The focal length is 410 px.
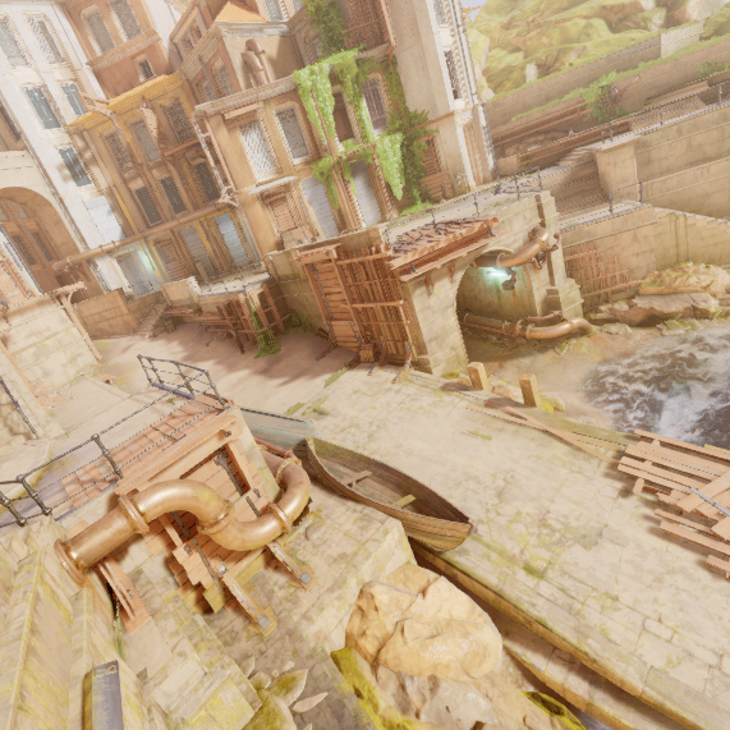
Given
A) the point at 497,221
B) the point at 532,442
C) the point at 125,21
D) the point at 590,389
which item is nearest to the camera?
the point at 532,442

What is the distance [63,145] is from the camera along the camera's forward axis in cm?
2724

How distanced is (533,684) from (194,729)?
19.6ft

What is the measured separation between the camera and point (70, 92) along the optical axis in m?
27.4

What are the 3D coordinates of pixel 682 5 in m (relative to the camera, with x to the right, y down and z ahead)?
(20.88, -23.74, 26.94)

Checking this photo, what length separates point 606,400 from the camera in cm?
1530

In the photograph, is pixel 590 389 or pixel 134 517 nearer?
pixel 134 517

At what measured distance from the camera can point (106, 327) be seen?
3082 centimetres

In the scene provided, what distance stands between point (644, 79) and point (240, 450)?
96.0ft

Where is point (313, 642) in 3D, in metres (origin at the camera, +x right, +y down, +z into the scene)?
(-0.93, 4.95, 7.48)

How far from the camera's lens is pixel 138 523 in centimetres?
639

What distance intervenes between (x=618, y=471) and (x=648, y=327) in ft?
33.1

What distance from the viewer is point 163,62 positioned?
27506 millimetres

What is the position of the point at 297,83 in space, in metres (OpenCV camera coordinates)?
(-3.70, -15.28, 21.53)

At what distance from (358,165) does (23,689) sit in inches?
1022

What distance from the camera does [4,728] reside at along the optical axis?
9.03 feet

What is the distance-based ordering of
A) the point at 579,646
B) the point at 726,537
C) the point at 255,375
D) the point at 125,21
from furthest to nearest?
1. the point at 125,21
2. the point at 255,375
3. the point at 726,537
4. the point at 579,646

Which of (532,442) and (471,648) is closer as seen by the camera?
(471,648)

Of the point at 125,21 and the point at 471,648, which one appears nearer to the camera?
the point at 471,648

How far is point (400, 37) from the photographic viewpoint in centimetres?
2225

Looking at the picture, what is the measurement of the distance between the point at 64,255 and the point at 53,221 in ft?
7.97

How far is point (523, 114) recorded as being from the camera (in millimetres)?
25943

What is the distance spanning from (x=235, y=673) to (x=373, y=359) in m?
11.7
